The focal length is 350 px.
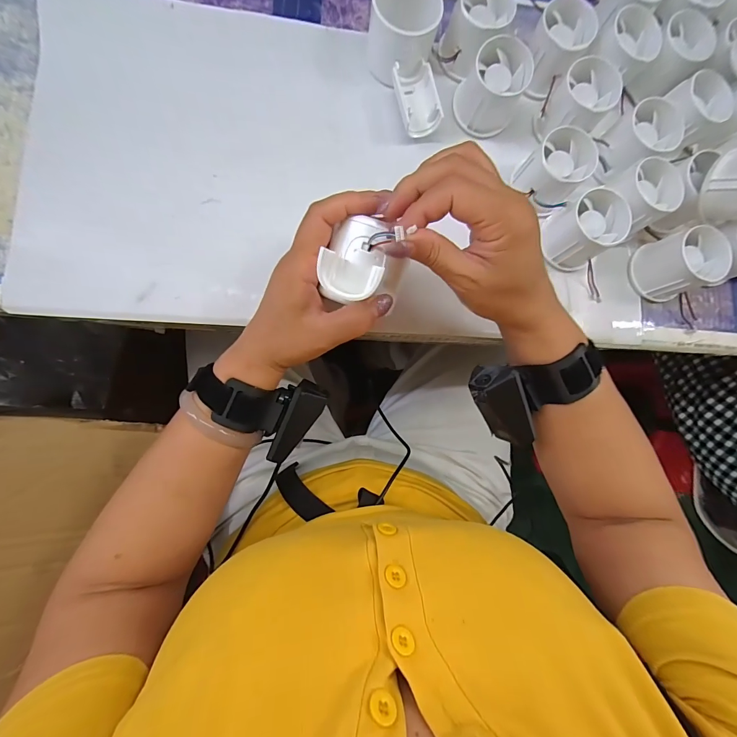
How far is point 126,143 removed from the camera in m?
0.30

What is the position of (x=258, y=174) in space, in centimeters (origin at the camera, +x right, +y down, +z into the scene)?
(-10.0, -17.7, 32.4)

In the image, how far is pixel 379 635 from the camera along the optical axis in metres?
0.18

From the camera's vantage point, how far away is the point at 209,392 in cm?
26.4

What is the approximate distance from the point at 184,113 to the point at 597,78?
14.64 inches

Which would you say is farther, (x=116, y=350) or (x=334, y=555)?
(x=116, y=350)

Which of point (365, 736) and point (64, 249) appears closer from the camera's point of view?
point (365, 736)

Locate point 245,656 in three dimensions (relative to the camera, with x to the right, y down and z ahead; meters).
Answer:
(-0.058, 0.137, 0.168)

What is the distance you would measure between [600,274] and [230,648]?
1.374 ft

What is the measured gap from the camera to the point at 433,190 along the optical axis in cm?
19.8

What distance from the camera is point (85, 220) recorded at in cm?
28.6

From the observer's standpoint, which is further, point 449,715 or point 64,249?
point 64,249

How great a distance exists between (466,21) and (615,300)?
285mm

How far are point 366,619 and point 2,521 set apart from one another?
301mm

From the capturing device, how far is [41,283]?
0.922 ft

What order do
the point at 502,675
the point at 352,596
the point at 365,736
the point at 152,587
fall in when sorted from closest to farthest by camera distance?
the point at 365,736
the point at 502,675
the point at 352,596
the point at 152,587

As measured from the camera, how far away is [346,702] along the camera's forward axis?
6.07 inches

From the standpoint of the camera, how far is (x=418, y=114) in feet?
1.08

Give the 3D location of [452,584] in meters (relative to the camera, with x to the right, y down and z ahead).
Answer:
(0.049, 0.125, 0.205)

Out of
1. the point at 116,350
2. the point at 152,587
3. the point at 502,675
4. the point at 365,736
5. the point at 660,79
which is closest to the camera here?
the point at 365,736

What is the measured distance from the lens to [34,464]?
288 mm

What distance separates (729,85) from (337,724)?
0.57 m

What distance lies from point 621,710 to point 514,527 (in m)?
0.35
